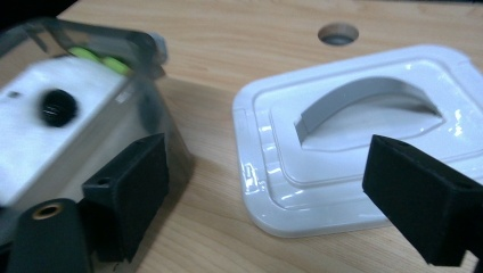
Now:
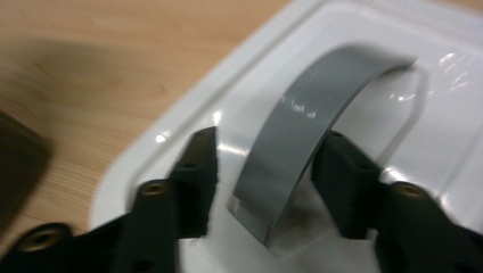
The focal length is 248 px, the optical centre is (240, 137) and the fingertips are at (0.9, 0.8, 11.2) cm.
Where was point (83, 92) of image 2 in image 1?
[207, 122]
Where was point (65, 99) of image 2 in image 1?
[194, 125]
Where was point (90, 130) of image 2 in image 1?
[217, 149]
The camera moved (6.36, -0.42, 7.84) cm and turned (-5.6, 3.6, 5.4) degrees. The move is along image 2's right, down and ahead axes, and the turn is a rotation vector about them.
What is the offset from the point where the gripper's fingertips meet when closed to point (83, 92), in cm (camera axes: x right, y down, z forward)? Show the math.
Match in image 1: (207, 122)
Lens distortion: small
With the camera's turn undone = (207, 122) rotated by (5.6, -3.6, -5.4) degrees = (188, 101)
Disparity in x = 188 - 83 = 105 px
Pixels from centre = 188 - 240 = -52 px
Depth = (focal length * move right - pixels from centre * move ahead) / disparity = (248 * 6.36 - (-52) * 7.84) / 105 = (1577.28 - (-407.68)) / 105 = 1984.96 / 105 = 18.9 cm
Right of the camera = (x - centre x) * depth / focal length = (83 - 240) * 18.9 / 248 = -12.0 cm
Down from the camera = (y - centre y) * depth / focal length = (92 - 137) * 18.9 / 248 = -3.4 cm
From the fingertips = (right, down, depth) - fingertips = (-12.0, -3.4, 18.9) - (0.9, 0.8, 11.2) = (-12.9, -4.2, 7.7) cm
Between the fingers? no
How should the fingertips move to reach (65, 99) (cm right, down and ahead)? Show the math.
Match in image 1: (194, 125)
Lens distortion: small
With the camera's turn undone = (194, 125) rotated by (5.6, -3.6, -5.4) degrees = (175, 105)
Disparity in x = 175 - 65 = 110 px
Pixels from centre = 175 - 240 = -65 px
Depth = (focal length * move right - pixels from centre * move ahead) / disparity = (248 * 6.36 - (-65) * 7.84) / 110 = (1577.28 - (-509.6)) / 110 = 2086.88 / 110 = 19.0 cm
Right of the camera ~ -13.6 cm
Down from the camera ~ -2.9 cm
From the fingertips = (right, down, depth) - fingertips = (-13.6, -2.9, 19.0) - (0.9, 0.8, 11.2) = (-14.5, -3.7, 7.8) cm
Between the fingers? no
